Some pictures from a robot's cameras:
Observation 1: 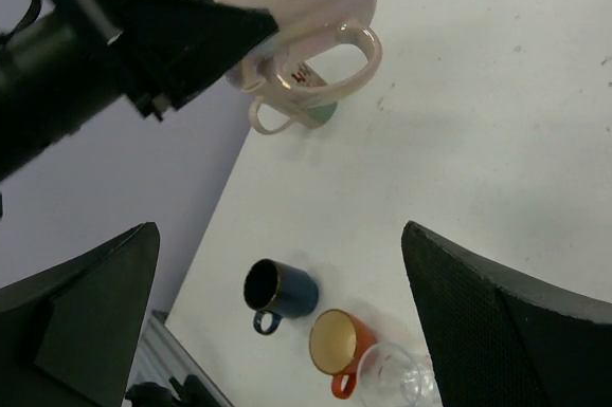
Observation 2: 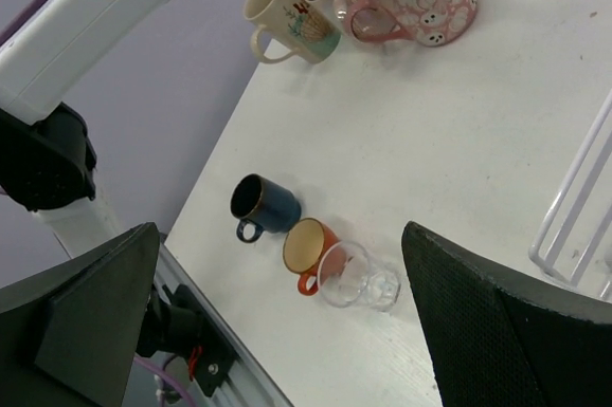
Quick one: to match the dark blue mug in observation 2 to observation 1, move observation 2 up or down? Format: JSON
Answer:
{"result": "down"}
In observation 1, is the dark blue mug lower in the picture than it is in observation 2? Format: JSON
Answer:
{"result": "yes"}
